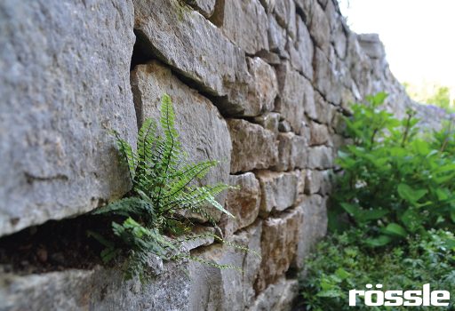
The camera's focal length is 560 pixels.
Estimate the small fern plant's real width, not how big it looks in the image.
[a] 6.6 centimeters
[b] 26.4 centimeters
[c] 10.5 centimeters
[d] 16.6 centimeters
d
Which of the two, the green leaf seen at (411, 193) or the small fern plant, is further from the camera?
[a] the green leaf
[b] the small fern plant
a
